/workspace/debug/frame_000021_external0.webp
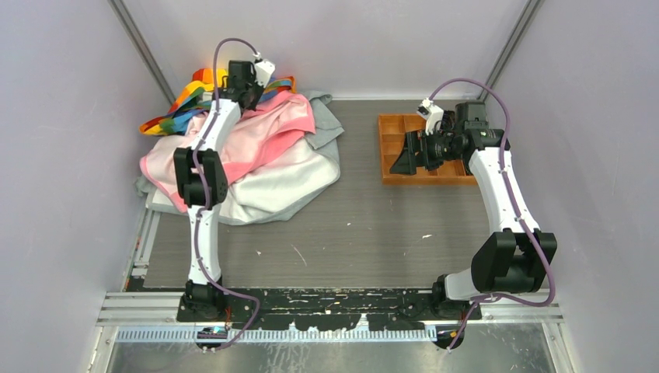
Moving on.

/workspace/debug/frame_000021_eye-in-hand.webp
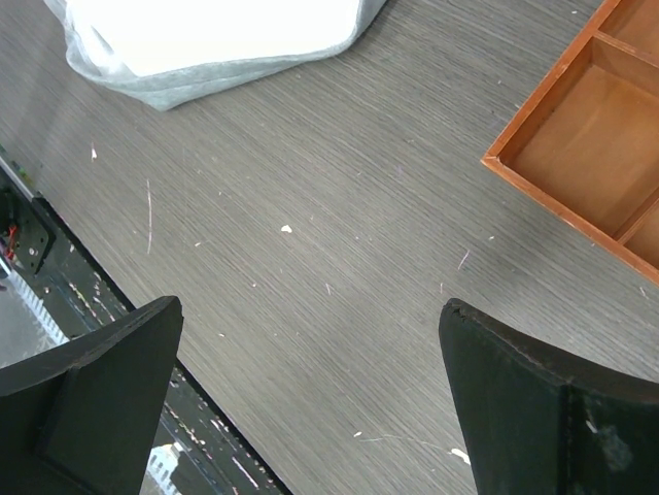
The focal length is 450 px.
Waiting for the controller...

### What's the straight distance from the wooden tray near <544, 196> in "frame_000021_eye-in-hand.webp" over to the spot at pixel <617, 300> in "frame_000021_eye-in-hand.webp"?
~9.1 centimeters

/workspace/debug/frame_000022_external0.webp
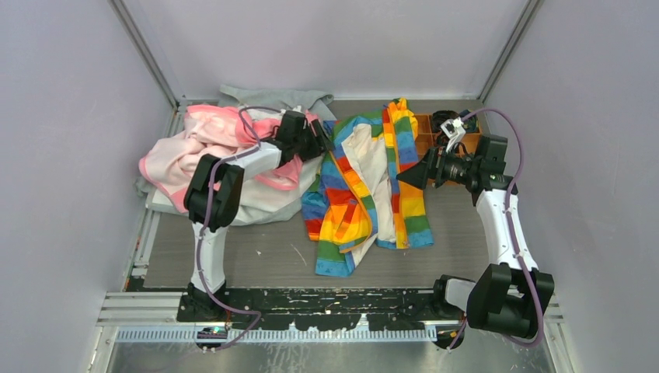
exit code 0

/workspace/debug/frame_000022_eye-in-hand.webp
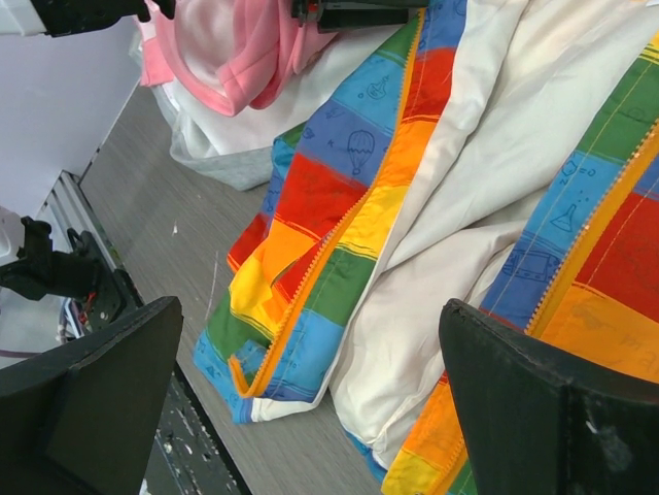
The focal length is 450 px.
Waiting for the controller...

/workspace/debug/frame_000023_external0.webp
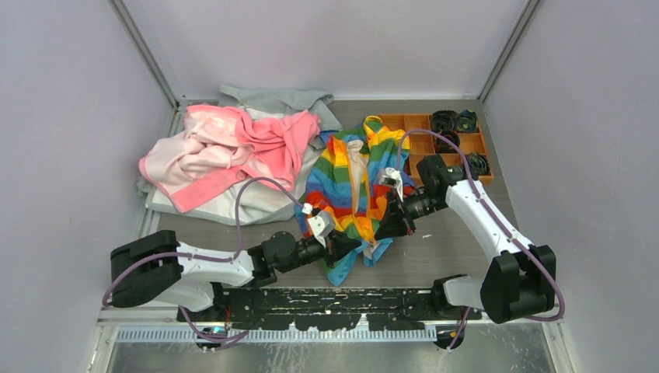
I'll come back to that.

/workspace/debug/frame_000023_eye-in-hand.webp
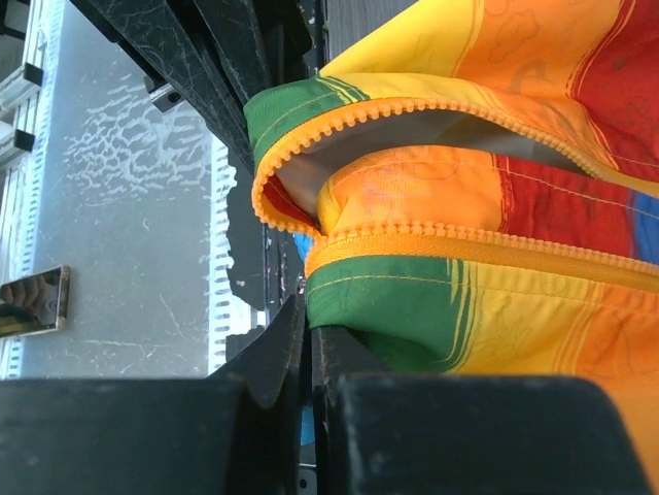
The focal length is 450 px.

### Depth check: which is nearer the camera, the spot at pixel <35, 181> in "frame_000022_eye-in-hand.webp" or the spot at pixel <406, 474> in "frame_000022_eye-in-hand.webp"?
the spot at pixel <406, 474> in "frame_000022_eye-in-hand.webp"

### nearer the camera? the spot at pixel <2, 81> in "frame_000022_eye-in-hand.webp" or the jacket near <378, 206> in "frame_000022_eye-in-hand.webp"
the jacket near <378, 206> in "frame_000022_eye-in-hand.webp"

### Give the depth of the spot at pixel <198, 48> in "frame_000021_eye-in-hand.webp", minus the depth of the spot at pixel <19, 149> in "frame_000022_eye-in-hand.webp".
-38.6 centimeters

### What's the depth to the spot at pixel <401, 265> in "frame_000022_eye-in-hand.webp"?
~29.4 centimeters

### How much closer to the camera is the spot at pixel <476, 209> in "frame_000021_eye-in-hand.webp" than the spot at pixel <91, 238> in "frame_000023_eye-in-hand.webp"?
20.0 centimeters

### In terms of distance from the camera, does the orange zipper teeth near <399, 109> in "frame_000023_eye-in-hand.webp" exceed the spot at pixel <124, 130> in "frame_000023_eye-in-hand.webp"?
no

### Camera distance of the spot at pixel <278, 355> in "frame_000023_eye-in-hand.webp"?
~9.2 centimeters

